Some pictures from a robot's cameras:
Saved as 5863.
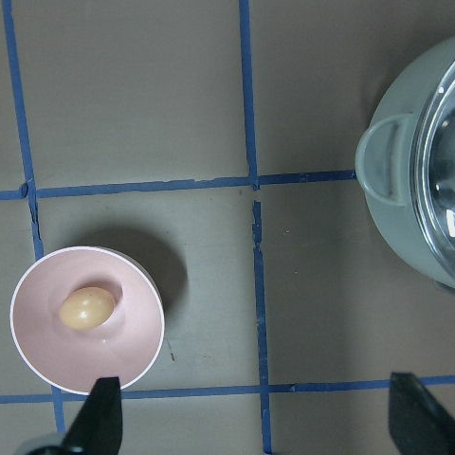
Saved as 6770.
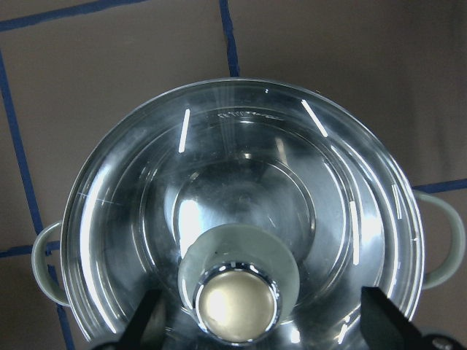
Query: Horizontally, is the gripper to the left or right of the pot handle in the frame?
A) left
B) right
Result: B
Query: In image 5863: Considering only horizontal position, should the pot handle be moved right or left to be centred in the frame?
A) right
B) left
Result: B
